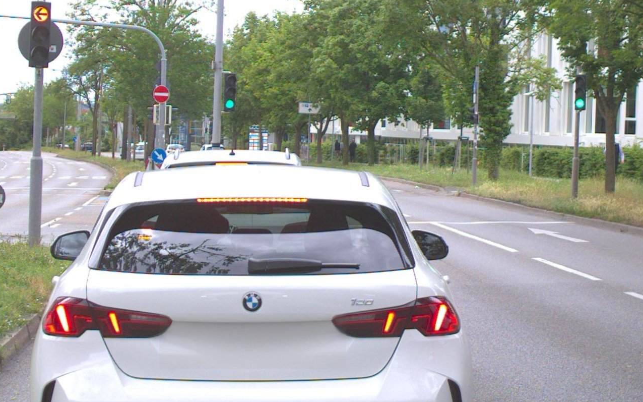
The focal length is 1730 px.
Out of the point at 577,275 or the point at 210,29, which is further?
the point at 210,29

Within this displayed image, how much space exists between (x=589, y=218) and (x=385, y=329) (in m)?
32.0

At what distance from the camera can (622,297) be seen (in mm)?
19081

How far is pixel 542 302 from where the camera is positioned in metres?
18.6

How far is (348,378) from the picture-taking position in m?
6.56

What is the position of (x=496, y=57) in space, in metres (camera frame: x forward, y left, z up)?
(64.50, -6.51, 5.33)

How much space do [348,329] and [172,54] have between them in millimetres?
58921

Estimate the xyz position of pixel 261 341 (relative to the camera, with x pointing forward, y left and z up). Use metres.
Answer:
(6.53, 0.23, -0.53)

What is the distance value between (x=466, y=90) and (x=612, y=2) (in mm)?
33062

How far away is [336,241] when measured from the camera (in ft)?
21.5

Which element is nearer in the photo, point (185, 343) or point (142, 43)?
point (185, 343)

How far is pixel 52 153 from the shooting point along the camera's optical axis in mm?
22641

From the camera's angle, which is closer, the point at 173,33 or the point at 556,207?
the point at 556,207

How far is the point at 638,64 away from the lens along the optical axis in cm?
4501

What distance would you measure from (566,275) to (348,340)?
16.1m

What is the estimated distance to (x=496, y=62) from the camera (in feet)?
212

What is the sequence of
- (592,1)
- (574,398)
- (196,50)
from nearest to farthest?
(574,398) → (592,1) → (196,50)

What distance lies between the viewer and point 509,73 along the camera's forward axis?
64990mm

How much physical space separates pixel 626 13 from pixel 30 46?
19.1 meters

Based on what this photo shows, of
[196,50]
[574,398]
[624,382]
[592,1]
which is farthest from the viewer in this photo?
[196,50]

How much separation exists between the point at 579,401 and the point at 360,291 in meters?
4.81

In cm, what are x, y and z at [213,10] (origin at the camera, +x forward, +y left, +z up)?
(7938, 497, 873)

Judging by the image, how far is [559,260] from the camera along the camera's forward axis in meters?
25.4
